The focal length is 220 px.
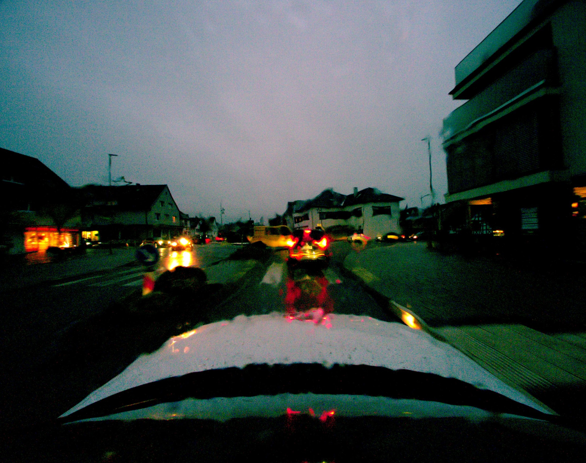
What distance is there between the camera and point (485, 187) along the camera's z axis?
34.3 feet

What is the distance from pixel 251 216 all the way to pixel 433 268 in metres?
9.57

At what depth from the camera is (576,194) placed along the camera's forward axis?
8029 mm

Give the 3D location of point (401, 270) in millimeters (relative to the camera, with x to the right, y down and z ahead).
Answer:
(3687, 1380, 7710)

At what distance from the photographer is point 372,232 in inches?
1656

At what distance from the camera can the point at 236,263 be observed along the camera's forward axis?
34.6ft

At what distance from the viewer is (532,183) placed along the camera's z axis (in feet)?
27.8

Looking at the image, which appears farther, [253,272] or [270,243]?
[270,243]

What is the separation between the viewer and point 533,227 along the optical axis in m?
9.00

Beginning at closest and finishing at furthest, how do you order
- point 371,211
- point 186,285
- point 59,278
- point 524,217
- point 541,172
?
point 186,285 → point 59,278 → point 541,172 → point 524,217 → point 371,211

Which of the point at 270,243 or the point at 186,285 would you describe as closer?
the point at 186,285

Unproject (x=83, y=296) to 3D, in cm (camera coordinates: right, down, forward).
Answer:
(-524, 161, 539)

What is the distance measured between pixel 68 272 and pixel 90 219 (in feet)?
144

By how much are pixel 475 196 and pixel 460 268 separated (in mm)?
6074

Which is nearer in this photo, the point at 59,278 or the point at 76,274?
the point at 59,278

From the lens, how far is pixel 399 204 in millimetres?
42510

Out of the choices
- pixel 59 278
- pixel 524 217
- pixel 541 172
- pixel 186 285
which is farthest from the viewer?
pixel 524 217

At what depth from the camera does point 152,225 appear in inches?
1601

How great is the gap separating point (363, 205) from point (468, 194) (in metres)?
31.3

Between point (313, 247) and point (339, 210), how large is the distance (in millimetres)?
41977

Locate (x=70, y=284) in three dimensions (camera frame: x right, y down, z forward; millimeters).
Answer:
(-6959, 1644, 6732)

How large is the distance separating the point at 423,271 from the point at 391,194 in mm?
39713

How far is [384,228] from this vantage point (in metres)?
42.0
